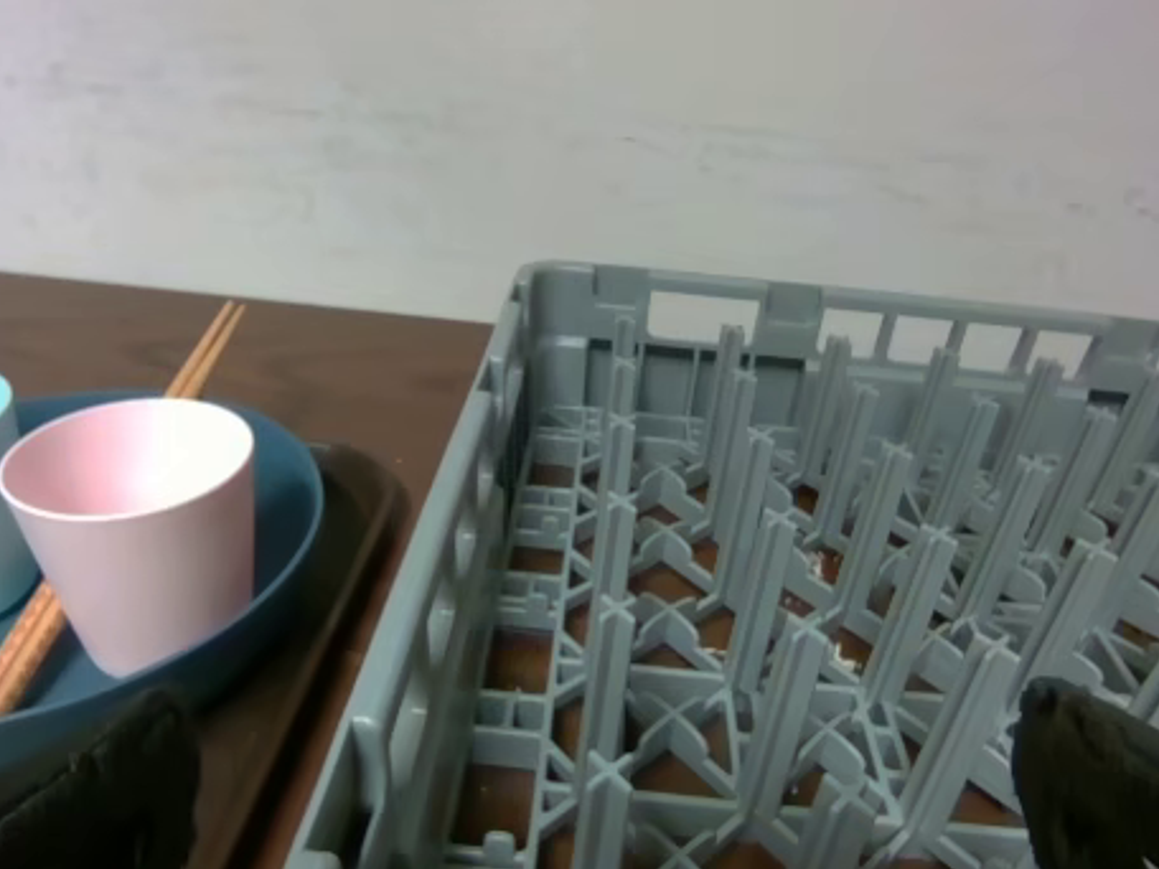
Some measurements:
1. With the gripper at the image centre, which of its sides is less likely to bump the pink cup @ (x=128, y=481), right or left?
right
2. If the pink cup @ (x=128, y=481) were pushed sideways toward the image's middle, would it go left or right?
right
